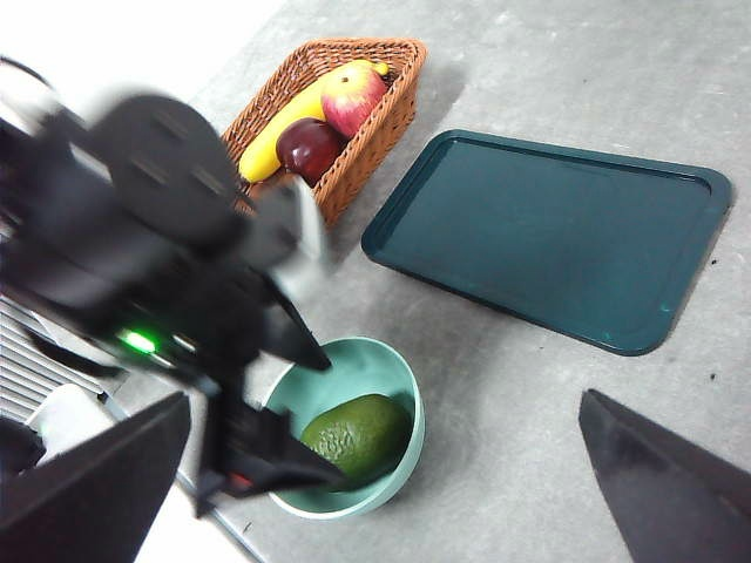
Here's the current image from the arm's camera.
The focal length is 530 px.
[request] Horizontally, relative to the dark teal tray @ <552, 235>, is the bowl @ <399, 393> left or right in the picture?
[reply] Left.
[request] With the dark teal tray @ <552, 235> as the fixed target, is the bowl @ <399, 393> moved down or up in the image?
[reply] Up.
